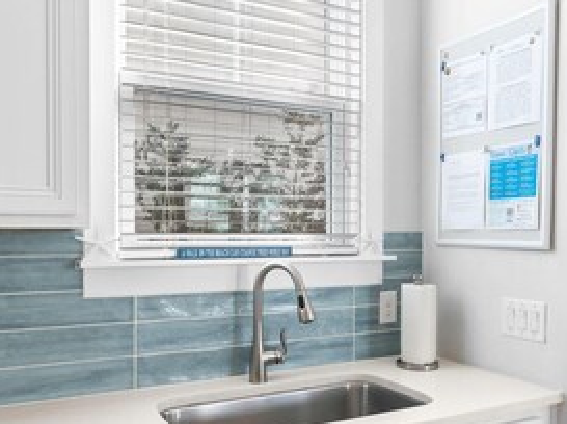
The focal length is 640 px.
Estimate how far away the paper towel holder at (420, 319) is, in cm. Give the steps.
Opposite edges: (420, 279), (417, 369)
Real span ≈ 30.4 cm
Apparent span = √((420 − 417)² + (369 − 279)²) = 90 px
Distance = focal length × real span / apparent span = 640 × 30.4 / 90 = 216.2 cm
